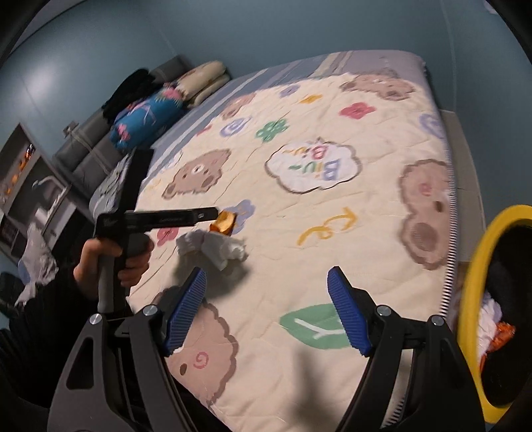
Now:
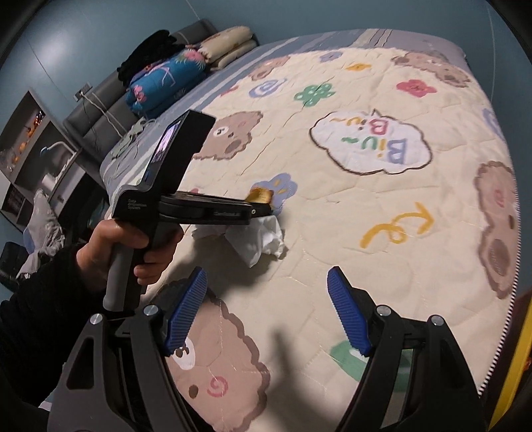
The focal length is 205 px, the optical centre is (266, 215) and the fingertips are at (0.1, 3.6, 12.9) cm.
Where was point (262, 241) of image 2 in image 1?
[228, 250]
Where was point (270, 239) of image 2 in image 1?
[233, 248]
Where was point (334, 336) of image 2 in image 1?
[282, 309]
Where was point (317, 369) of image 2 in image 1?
[271, 336]
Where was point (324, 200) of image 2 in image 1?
[274, 216]
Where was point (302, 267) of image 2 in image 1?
[257, 264]
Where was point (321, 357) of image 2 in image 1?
[274, 326]
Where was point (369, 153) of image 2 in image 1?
[309, 175]
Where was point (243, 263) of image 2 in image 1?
[215, 268]
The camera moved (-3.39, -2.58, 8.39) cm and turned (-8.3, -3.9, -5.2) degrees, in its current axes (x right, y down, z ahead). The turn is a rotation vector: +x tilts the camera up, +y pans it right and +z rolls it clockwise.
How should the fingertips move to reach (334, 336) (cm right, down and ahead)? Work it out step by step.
Match in image 1: (282, 309)
Lens distortion: too large to triangulate
Estimated depth ≈ 14.6 cm
Right of the camera ≈ 5.8 cm
Down from the camera ≈ 10.3 cm
Offset = (right, down, depth) - fingertips = (5.8, 10.3, 14.6) - (0.1, 3.6, 12.9) = (5.7, 6.7, 1.7) cm
Between the fingers? no
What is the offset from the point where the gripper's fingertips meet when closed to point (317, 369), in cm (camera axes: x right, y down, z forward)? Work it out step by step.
Match in image 1: (271, 336)
Lens distortion: too large to triangulate
Estimated depth ≈ 13.3 cm
Right of the camera ≈ 4.3 cm
Down from the camera ≈ 13.0 cm
Offset = (right, down, depth) - fingertips = (4.3, 13.0, 13.3) - (0.1, 3.6, 12.9) = (4.2, 9.4, 0.4) cm
Between the fingers? no
